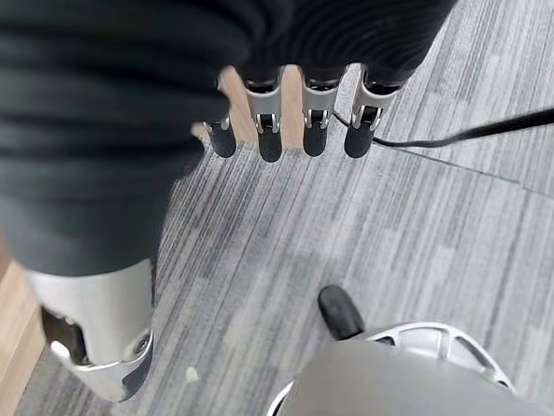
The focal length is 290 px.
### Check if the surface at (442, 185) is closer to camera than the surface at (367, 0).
Nope.

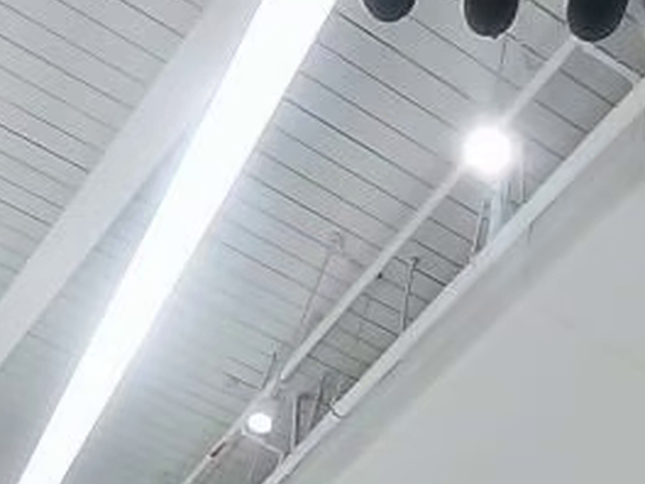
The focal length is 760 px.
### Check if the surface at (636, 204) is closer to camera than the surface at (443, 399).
Yep.

